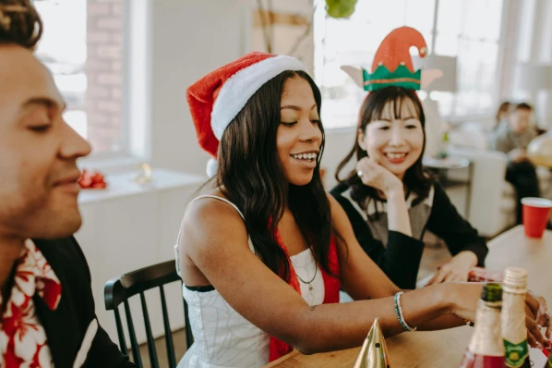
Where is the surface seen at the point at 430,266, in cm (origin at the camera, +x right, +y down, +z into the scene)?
(111, 59, 430)

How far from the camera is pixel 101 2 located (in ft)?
11.1

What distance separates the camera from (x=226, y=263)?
1.24m

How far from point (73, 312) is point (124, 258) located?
6.47 feet

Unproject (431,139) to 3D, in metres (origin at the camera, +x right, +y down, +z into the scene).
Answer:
(1.33, -0.38, 5.17)

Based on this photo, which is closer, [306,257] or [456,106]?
[306,257]

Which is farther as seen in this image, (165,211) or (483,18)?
(483,18)

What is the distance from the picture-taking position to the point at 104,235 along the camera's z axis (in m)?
2.73

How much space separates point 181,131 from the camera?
3.66 m

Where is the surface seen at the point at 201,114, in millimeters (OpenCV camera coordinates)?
(-190, -177, 1538)

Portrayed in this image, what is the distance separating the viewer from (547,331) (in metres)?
1.15

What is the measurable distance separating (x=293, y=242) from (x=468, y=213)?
4.25 metres

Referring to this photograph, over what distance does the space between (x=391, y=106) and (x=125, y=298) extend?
1.01 m

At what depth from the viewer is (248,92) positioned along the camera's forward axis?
4.50 feet

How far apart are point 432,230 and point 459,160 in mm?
3491

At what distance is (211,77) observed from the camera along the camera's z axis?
1.44 m

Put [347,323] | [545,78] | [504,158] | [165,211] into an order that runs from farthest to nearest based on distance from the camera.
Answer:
[545,78] → [504,158] → [165,211] → [347,323]

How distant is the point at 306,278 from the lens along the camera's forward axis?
4.86 ft

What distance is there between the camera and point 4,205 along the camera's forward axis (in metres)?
0.70

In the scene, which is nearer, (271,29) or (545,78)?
(271,29)

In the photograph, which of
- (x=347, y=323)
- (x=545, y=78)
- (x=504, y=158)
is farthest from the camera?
(x=545, y=78)

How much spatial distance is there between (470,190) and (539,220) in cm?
340

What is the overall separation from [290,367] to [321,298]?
1.25ft
